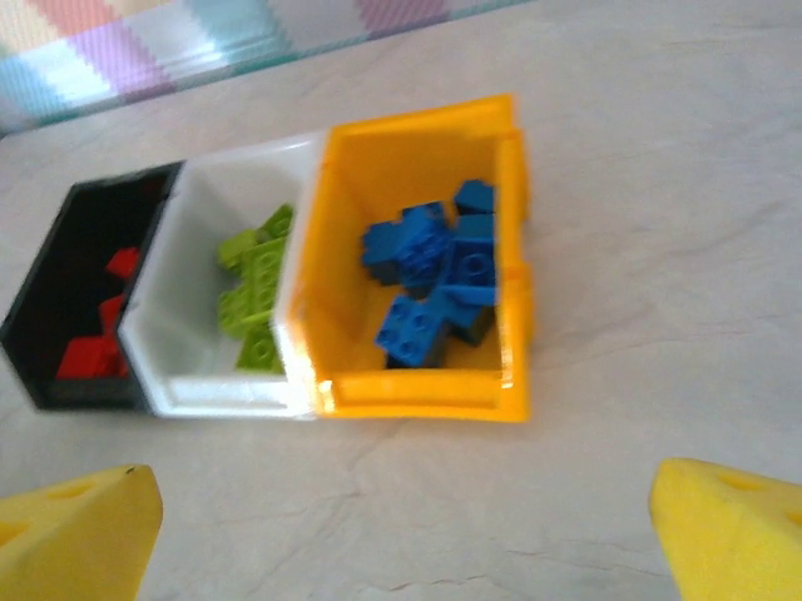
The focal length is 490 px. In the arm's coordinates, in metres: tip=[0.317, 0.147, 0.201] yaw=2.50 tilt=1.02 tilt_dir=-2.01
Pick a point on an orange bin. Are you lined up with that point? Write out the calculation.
Orange bin: at (414, 401)
Spot straight below the gripper: (521, 551)
Error right in the picture ≈ -0.043 m
Error up in the picture ≈ 0.071 m
Picture right, in the arm's axes = (cos(yaw), sin(yaw)) = (cos(2.50), sin(2.50)) = (-0.801, 0.598)
Picture up, in the arm's axes = (-sin(yaw), cos(yaw)) = (-0.598, -0.801)
Move = error right × picture right + error up × picture up = -0.043 × (-0.801, 0.598) + 0.071 × (-0.598, -0.801) = (-0.008, -0.083) m
New position = tip + move = (0.317, 0.147) + (-0.008, -0.083) = (0.309, 0.064) m
Distance to move = √((-0.008)² + (-0.083)²) = 0.083 m
Lined up (within 0.02 m)? 0.083 ≥ 0.02, so no
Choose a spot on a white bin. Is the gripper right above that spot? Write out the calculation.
White bin: at (213, 401)
Spot straight below the gripper: (521, 551)
Error right in the picture ≈ -0.174 m
Error up in the picture ≈ 0.087 m
Picture right, in the arm's axes = (cos(yaw), sin(yaw)) = (cos(2.50), sin(2.50)) = (-0.801, 0.598)
Picture up, in the arm's axes = (-sin(yaw), cos(yaw)) = (-0.598, -0.801)
Move = error right × picture right + error up × picture up = -0.174 × (-0.801, 0.598) + 0.087 × (-0.598, -0.801) = (0.087, -0.174) m
New position = tip + move = (0.317, 0.147) + (0.087, -0.174) = (0.404, -0.027) m
Distance to move = √(0.087² + (-0.174)²) = 0.195 m
Lined up (within 0.02 m)? 0.195 ≥ 0.02, so no
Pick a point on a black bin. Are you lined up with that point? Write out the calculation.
Black bin: at (31, 338)
Spot straight below the gripper: (521, 551)
Error right in the picture ≈ -0.329 m
Error up in the picture ≈ 0.146 m
Picture right, in the arm's axes = (cos(yaw), sin(yaw)) = (cos(2.50), sin(2.50)) = (-0.801, 0.598)
Picture up, in the arm's axes = (-sin(yaw), cos(yaw)) = (-0.598, -0.801)
Move = error right × picture right + error up × picture up = -0.329 × (-0.801, 0.598) + 0.146 × (-0.598, -0.801) = (0.176, -0.314) m
New position = tip + move = (0.317, 0.147) + (0.176, -0.314) = (0.493, -0.167) m
Distance to move = √(0.176² + (-0.314)²) = 0.360 m
Lined up (within 0.02 m)? 0.360 ≥ 0.02, so no
